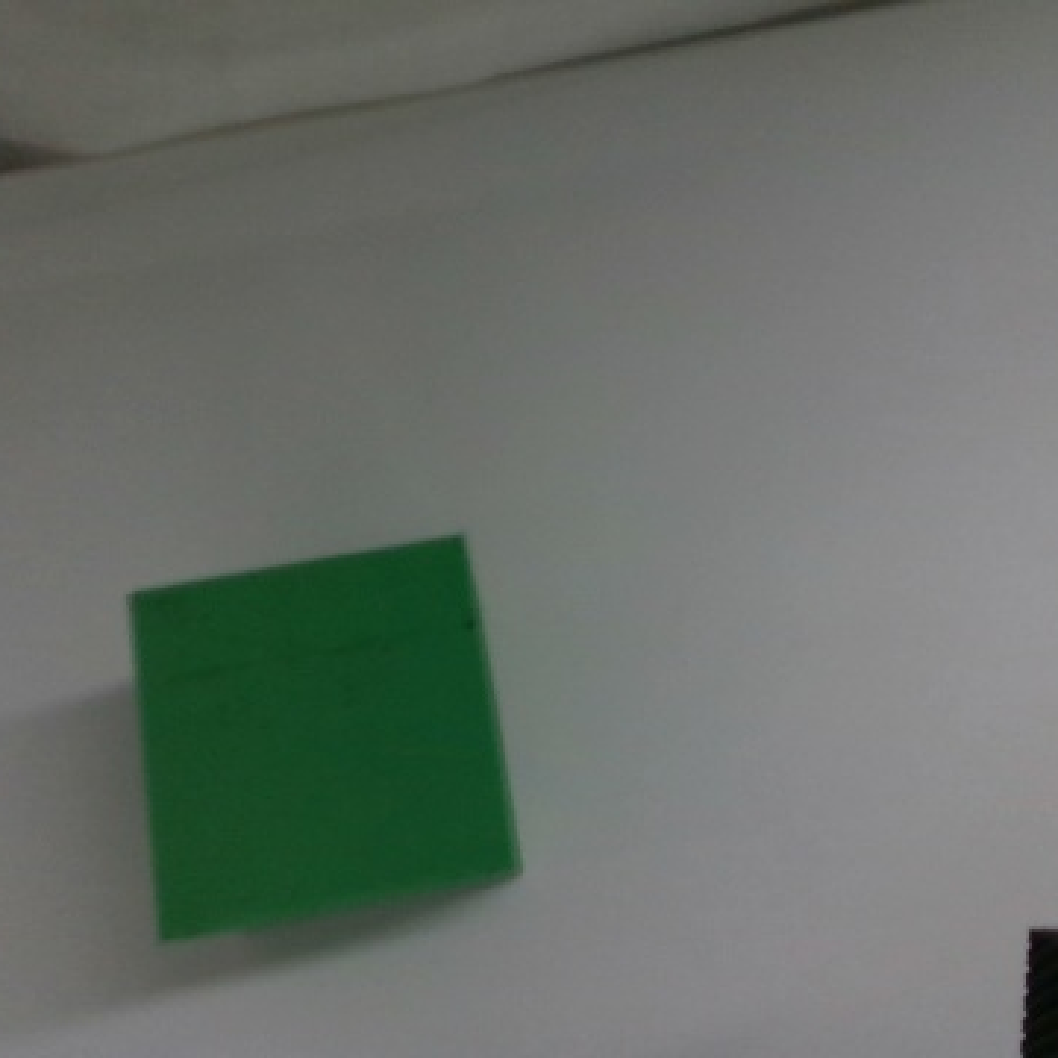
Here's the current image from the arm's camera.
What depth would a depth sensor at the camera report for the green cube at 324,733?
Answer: about 19.9 centimeters
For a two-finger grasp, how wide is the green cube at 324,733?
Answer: about 5.3 centimeters
